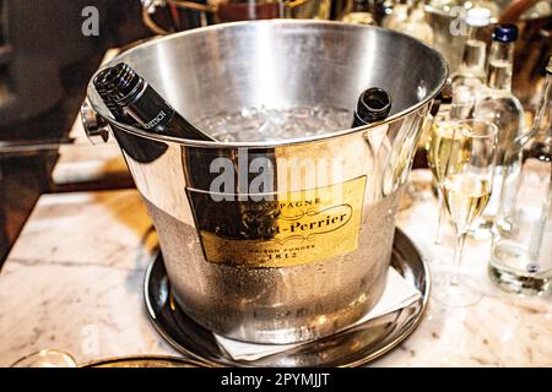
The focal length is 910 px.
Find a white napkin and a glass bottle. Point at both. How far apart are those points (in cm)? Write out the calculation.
White napkin: at (384, 306), depth ≈ 90.9 cm
Glass bottle: at (502, 118), depth ≈ 99.2 cm
Difference in the image plane ≈ 23.9 cm
Depth difference = 99.2 - 90.9 = 8.3 cm
Distance = sqrt(difference in the image plane^2 + depth difference^2) = sqrt(23.9^2 + 8.3^2) = 25.3 cm
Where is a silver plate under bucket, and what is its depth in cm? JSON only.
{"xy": [309, 352], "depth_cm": 87.4}
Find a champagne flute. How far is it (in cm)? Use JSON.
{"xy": [464, 194], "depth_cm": 90.1}
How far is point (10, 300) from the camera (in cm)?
95.9
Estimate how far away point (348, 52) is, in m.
0.965
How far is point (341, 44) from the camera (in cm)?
96.4
